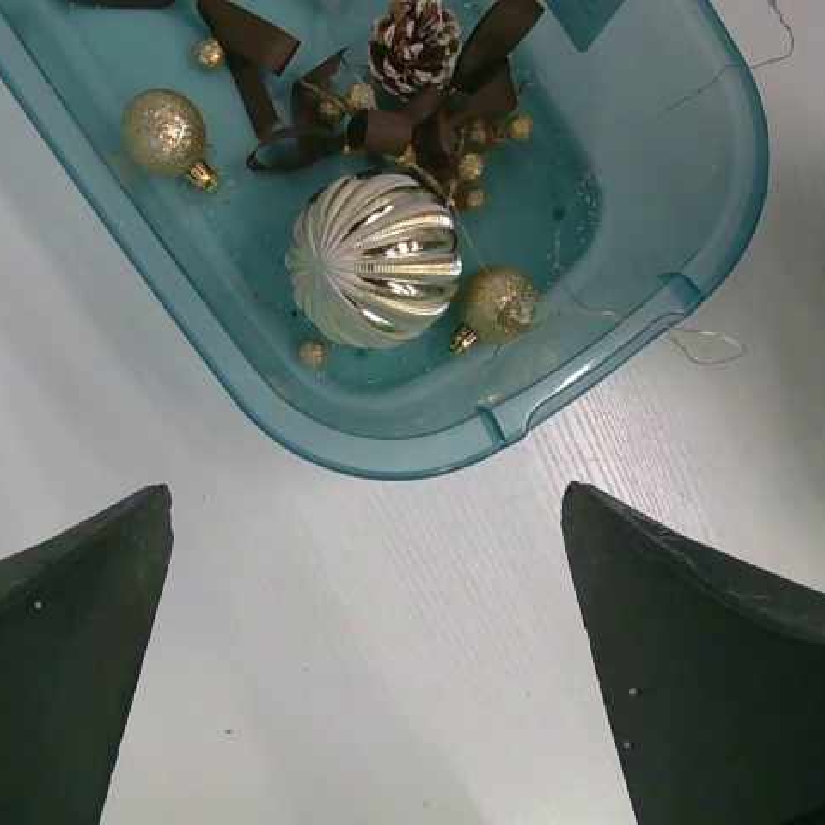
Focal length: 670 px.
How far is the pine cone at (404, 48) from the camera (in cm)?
31.6
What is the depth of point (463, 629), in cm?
34.2
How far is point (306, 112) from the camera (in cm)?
32.2
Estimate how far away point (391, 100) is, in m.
0.325
